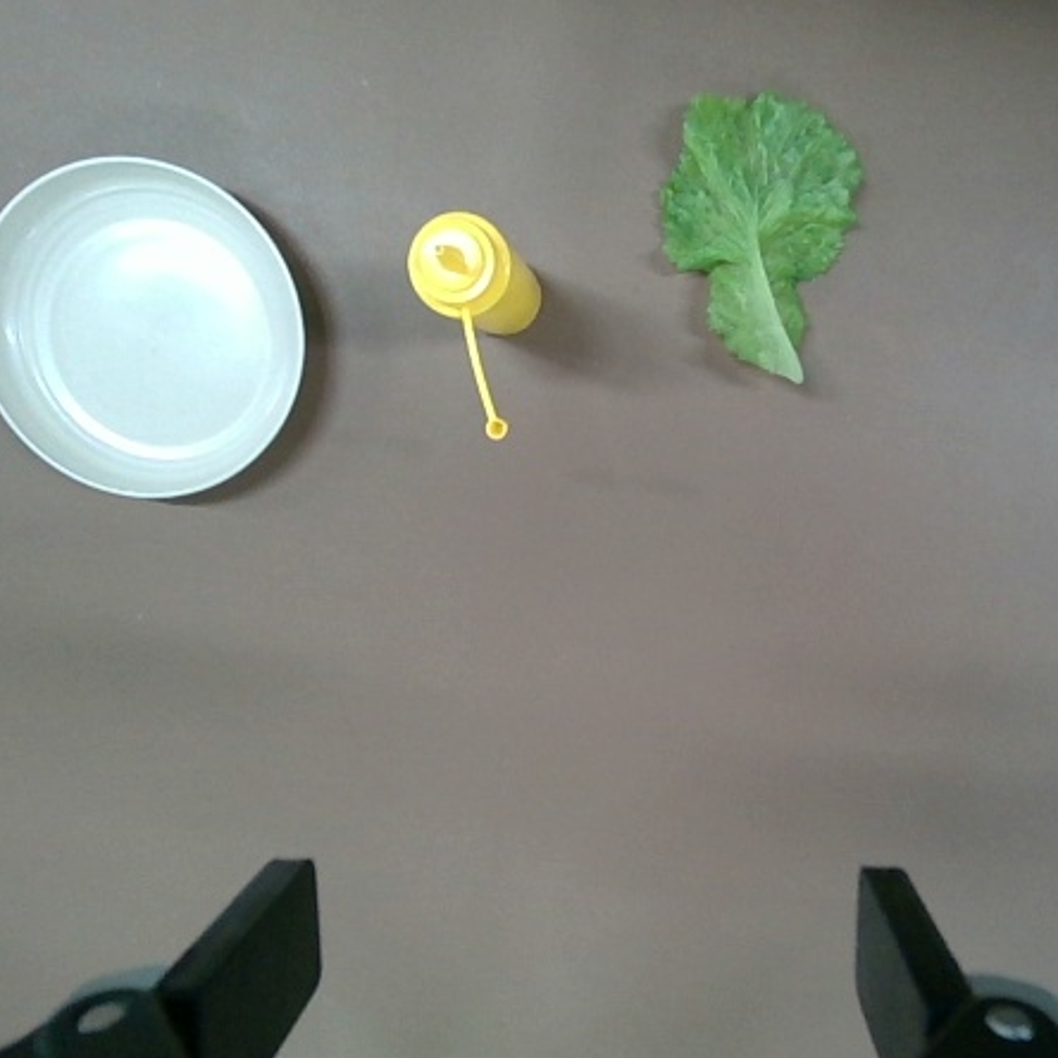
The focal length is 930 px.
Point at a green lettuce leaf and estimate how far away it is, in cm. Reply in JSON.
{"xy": [758, 215], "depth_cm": 54.0}
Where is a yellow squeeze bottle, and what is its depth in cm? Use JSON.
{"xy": [468, 275], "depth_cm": 41.9}
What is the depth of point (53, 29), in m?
0.541
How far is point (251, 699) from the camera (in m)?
0.611
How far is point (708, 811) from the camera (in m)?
0.622
